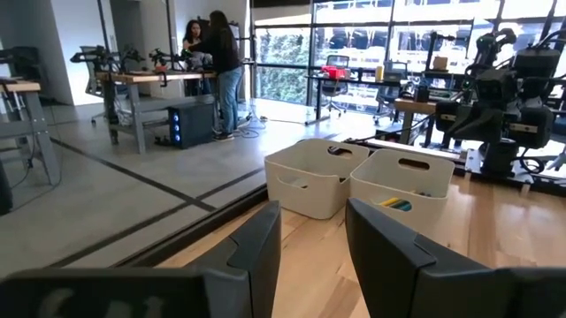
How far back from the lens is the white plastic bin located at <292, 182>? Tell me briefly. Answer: Roughly 48.6 cm.
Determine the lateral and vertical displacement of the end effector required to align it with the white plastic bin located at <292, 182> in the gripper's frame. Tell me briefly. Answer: It's 0.1 cm left and 14.3 cm down.
